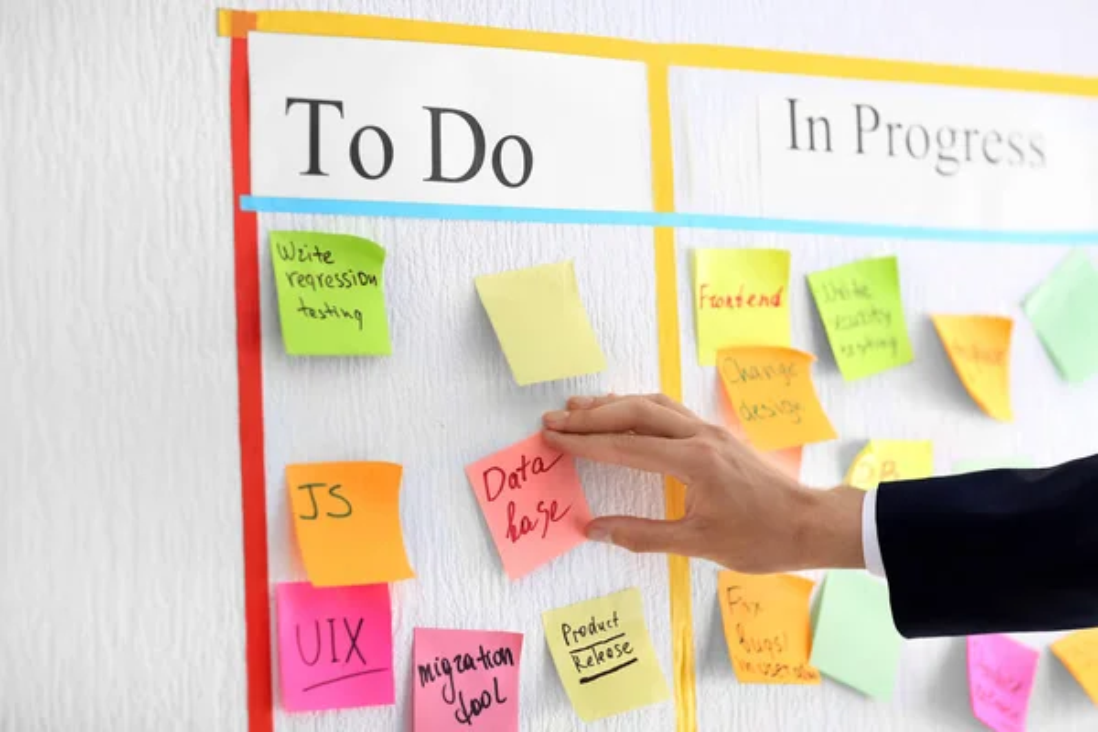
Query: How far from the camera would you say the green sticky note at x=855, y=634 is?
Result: 121.3 centimetres
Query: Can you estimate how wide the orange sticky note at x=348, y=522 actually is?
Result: 8.2 centimetres
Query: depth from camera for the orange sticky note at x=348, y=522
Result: 110.8 centimetres
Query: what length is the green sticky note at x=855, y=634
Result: 8.9 centimetres
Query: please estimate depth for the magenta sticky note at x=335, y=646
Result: 110.0 centimetres
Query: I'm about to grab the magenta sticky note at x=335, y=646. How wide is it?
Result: 7.3 centimetres
